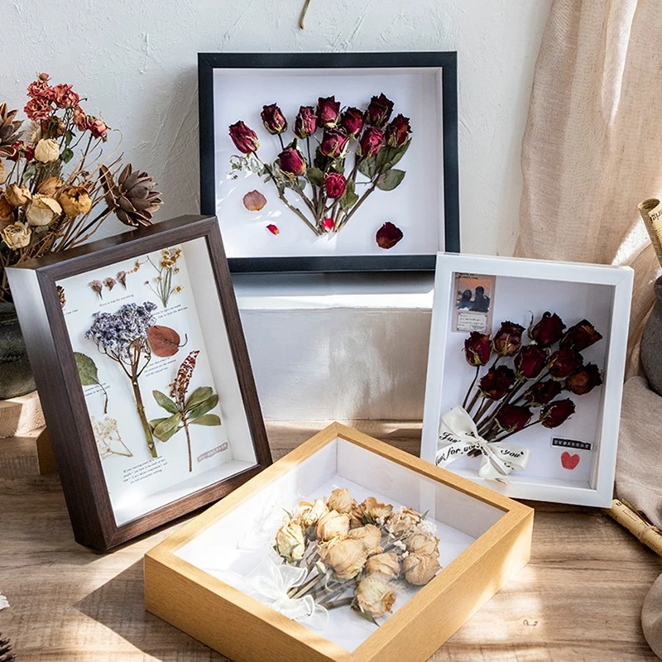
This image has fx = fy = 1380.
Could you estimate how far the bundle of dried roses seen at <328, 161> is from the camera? 1.48 m
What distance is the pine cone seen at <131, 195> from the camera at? 1.35 m
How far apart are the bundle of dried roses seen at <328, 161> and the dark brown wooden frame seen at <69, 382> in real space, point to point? 0.40 m
